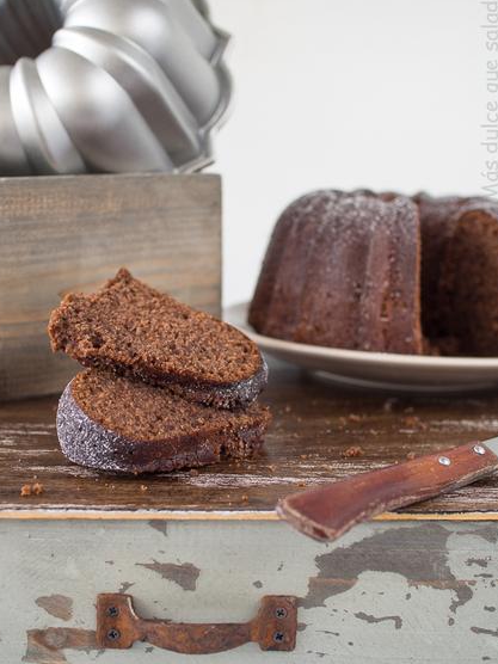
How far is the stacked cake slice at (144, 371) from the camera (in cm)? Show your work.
Endpoints: (56, 411), (268, 411)
True size ~ 8.7 cm
Size in pixels = 268 - 56 = 212 px
Focal length ~ 1370 px
Depth = focal length * true size / size in pixels = 1370 * 8.7 / 212 = 56.2 cm
